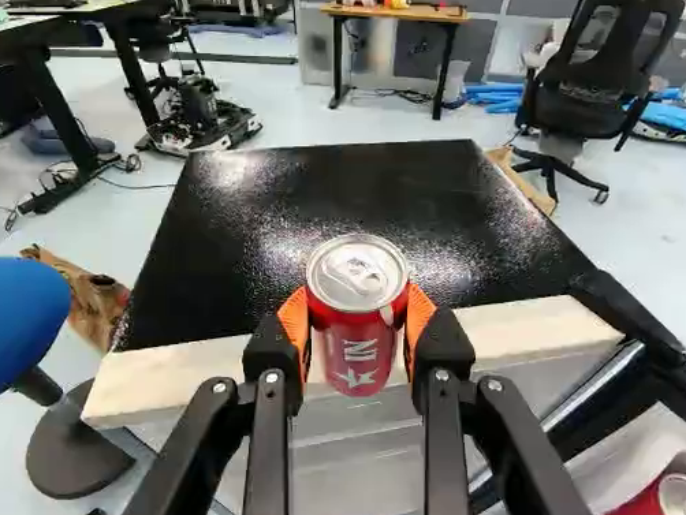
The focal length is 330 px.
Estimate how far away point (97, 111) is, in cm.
258.5
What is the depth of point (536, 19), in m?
2.542
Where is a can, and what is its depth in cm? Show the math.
Location: (358, 271)
Edge pixels: (310, 315), (403, 315)
Size in the image = 403 - 310 = 93 px
Actual size ~ 4.7 cm
Distance = focal length * actual size / size in the image = 330 * 4.7 / 93 = 16.7 cm
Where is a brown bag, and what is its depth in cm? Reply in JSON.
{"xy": [100, 298], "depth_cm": 93.2}
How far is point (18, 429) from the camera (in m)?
0.903
